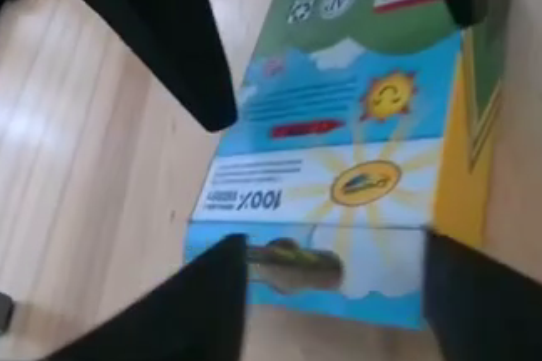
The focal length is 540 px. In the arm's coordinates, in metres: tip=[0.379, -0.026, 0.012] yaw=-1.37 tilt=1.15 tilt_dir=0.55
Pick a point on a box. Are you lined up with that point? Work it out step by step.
Box: pixel (355, 164)
Going straight down, the gripper lands at: (340, 263)
Offset right in the image ≈ 0.008 m
Offset up in the image ≈ 0.020 m
Image right, in the arm's axes = (cos(yaw), sin(yaw)) = (cos(-1.37), sin(-1.37)) = (0.199, -0.980)
Image up, in the arm's axes = (-sin(yaw), cos(yaw)) = (0.980, 0.199)
Move = offset right × image right + offset up × image up = 0.008 × (0.199, -0.980) + 0.020 × (0.980, 0.199) = (0.021, -0.004) m
New position = tip + move = (0.379, -0.026) + (0.021, -0.004) = (0.400, -0.030) m
Distance to move = √(0.021² + (-0.004)²) = 0.021 m
Lined up (within 0.02 m)? 0.021 ≥ 0.02, so no
